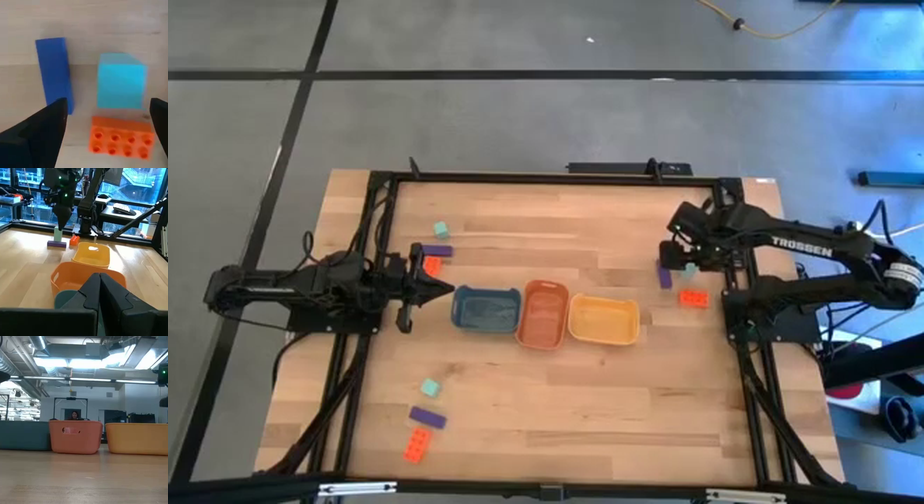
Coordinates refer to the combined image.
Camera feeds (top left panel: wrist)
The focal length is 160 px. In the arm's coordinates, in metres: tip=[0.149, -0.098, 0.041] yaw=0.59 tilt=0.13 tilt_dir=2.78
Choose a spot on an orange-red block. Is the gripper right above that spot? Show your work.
Orange-red block: pixel (121, 135)
Where the gripper would land: (110, 103)
Offset right in the image ≈ 0.012 m
Offset up in the image ≈ -0.047 m
Image right, in the arm's axes = (cos(yaw), sin(yaw)) = (cos(0.59), sin(0.59)) = (0.831, 0.556)
Image up, in the arm's axes = (-sin(yaw), cos(yaw)) = (-0.556, 0.831)
Move = offset right · image right + offset up · image up = 0.012 · (0.831, 0.556) + (-0.047) · (-0.556, 0.831) = (0.036, -0.032) m
Target = tip + move = (0.149, -0.098) + (0.036, -0.032) = (0.185, -0.130) m
Length of the move = √(0.036² + (-0.032)²) = 0.048 m
Lined up (within 0.02 m)? 0.048 ≥ 0.02, so no
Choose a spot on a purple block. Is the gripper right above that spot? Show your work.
Purple block: pixel (53, 74)
Where the gripper would land: (110, 103)
Offset right in the image ≈ -0.049 m
Offset up in the image ≈ 0.011 m
Image right, in the arm's axes = (cos(yaw), sin(yaw)) = (cos(0.59), sin(0.59)) = (0.831, 0.556)
Image up, in the arm's axes = (-sin(yaw), cos(yaw)) = (-0.556, 0.831)
Move = offset right · image right + offset up · image up = -0.049 · (0.831, 0.556) + 0.011 · (-0.556, 0.831) = (-0.047, -0.018) m
Target = tip + move = (0.149, -0.098) + (-0.047, -0.018) = (0.102, -0.116) m
Length of the move = √((-0.047)² + (-0.018)²) = 0.050 m
Lined up (within 0.02 m)? 0.050 ≥ 0.02, so no
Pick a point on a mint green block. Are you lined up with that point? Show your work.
Mint green block: pixel (120, 87)
Where the gripper would land: (110, 103)
Offset right in the image ≈ 0.006 m
Offset up in the image ≈ 0.013 m
Image right, in the arm's axes = (cos(yaw), sin(yaw)) = (cos(0.59), sin(0.59)) = (0.831, 0.556)
Image up, in the arm's axes = (-sin(yaw), cos(yaw)) = (-0.556, 0.831)
Move = offset right · image right + offset up · image up = 0.006 · (0.831, 0.556) + 0.013 · (-0.556, 0.831) = (-0.002, 0.014) m
Target = tip + move = (0.149, -0.098) + (-0.002, 0.014) = (0.147, -0.084) m
Length of the move = √((-0.002)² + 0.014²) = 0.014 m
Lined up (within 0.02 m)? 0.014 < 0.02, so yes
